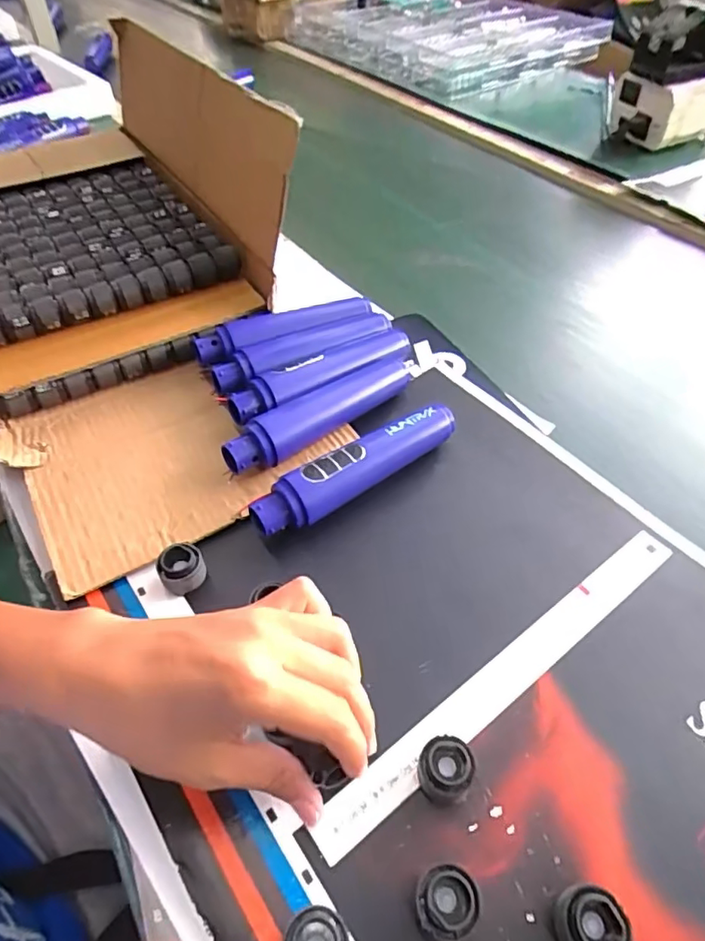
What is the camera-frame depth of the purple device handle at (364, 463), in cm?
42.3
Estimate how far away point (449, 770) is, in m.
0.283
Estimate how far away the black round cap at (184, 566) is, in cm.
37.0
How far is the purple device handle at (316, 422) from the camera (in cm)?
45.8
